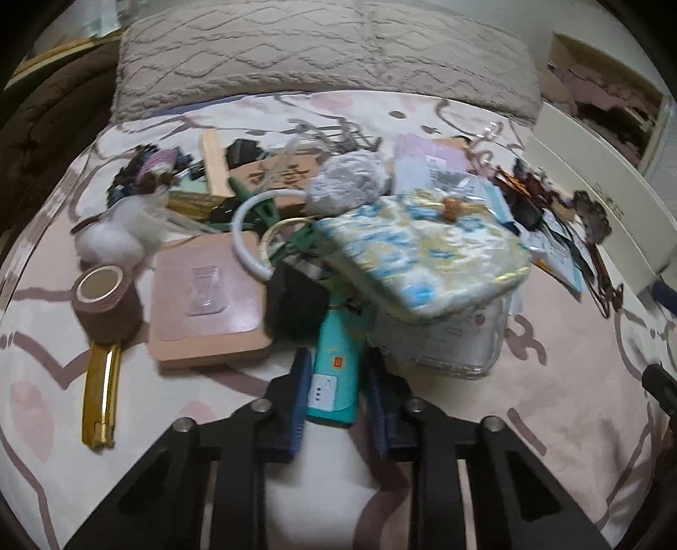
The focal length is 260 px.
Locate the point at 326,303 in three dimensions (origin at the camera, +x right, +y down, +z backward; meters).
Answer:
(-0.005, 0.006, -0.117)

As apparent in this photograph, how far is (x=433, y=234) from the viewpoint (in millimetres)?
86

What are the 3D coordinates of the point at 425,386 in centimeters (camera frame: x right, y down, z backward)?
(4.2, 4.5, -11.3)

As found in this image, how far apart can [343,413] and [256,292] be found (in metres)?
0.068

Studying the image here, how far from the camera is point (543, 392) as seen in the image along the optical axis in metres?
0.106

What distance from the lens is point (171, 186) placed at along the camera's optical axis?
187mm

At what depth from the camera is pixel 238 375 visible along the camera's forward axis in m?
0.110

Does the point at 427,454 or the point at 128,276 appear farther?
the point at 128,276

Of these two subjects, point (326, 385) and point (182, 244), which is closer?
point (326, 385)

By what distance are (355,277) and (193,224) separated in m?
0.128

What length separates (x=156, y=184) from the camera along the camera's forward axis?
0.126 meters

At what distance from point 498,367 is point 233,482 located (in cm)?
13.2

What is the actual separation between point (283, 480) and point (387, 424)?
54 millimetres

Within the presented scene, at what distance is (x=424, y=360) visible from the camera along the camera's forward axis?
111 millimetres

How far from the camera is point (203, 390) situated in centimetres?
10.2

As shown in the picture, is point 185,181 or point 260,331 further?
point 185,181

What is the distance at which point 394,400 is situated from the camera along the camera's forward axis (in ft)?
0.265

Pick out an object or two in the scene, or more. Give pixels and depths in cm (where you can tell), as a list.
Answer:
- bed (532, 441): 9.0 cm
- teal tube (337, 372): 10.6 cm
- floral bag (423, 250): 8.0 cm
- black pouch (296, 303): 11.0 cm
- clear case (444, 339)
